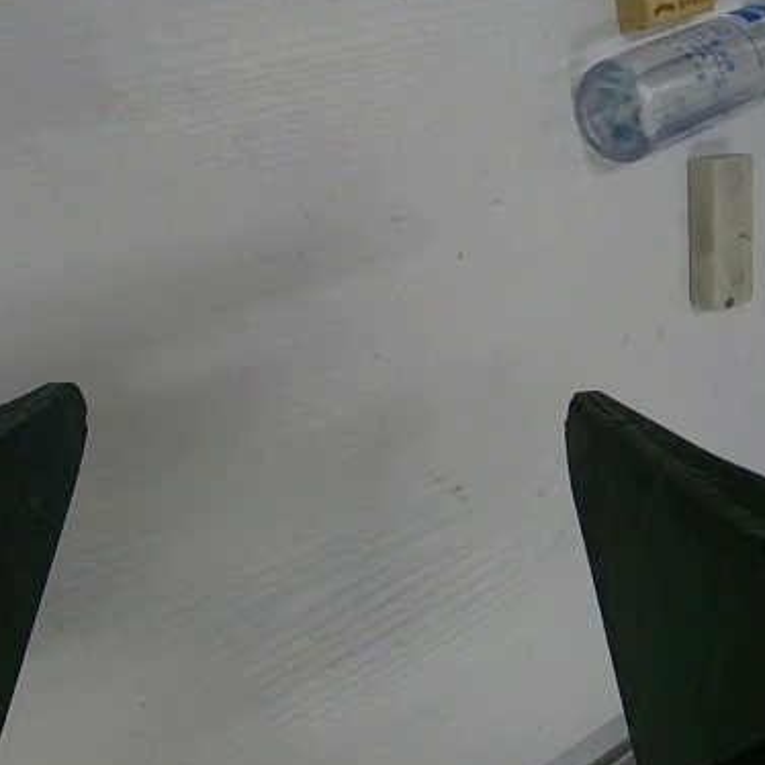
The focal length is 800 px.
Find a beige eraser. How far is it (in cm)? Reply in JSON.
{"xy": [718, 178], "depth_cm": 27.2}
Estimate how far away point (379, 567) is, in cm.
24.0
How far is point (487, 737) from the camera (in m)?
0.273
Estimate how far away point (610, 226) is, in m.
0.264
